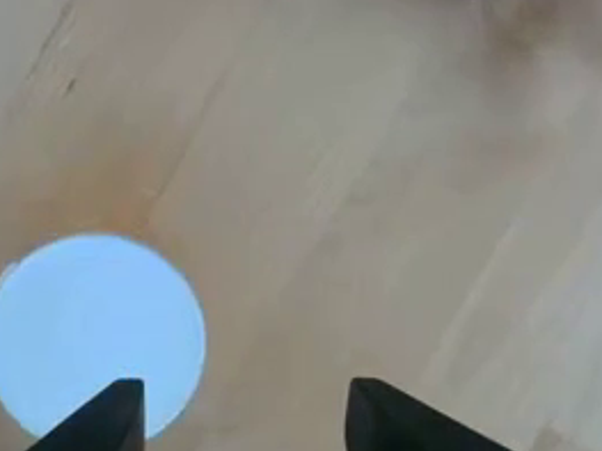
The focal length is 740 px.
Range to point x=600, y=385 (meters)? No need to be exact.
0.25
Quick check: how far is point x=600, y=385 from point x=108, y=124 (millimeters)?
171
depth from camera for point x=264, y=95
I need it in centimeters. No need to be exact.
21
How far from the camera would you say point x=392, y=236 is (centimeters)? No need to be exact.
22
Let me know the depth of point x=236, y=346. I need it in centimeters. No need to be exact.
22
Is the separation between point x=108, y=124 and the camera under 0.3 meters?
yep
